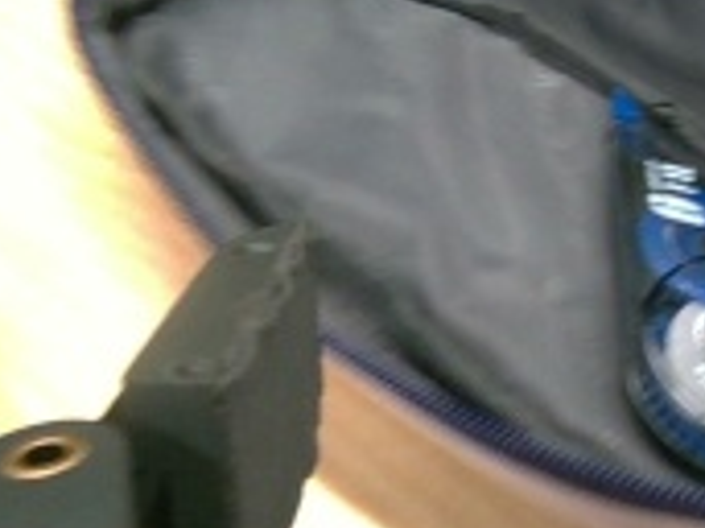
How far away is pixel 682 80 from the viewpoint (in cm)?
21.3

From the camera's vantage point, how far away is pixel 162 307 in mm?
215

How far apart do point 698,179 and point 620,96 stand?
0.033 metres

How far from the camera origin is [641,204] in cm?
19.1

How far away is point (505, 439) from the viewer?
14.5 cm

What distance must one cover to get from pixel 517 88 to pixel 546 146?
0.81 inches

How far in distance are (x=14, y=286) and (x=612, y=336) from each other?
140 millimetres

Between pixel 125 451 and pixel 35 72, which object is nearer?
pixel 125 451

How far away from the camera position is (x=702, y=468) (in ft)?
0.530

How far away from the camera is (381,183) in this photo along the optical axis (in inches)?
8.27

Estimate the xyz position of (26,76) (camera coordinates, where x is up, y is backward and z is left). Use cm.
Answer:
(5.3, -26.6, 9.0)

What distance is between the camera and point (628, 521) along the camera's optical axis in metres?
0.140

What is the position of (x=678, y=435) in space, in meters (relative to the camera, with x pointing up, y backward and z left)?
(-0.032, -0.163, -0.061)

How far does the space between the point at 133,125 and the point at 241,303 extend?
11.8 cm

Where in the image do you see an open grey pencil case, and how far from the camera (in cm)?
(430, 162), 21.6 cm

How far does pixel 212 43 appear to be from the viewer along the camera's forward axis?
230mm

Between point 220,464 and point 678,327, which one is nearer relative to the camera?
point 220,464

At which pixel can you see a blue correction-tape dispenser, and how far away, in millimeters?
[698, 323], 172 millimeters
